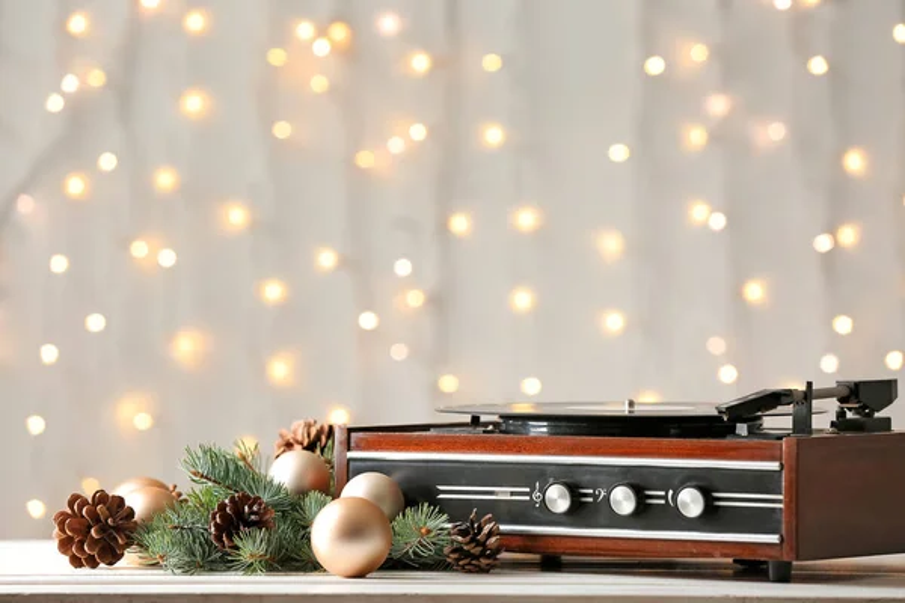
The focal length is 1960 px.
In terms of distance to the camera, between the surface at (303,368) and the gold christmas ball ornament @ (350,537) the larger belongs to the surface at (303,368).
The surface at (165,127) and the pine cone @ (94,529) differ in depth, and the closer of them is the pine cone @ (94,529).
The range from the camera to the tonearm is one hundred forty-seven centimetres.
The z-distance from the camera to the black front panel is one hundred forty-eight centimetres.
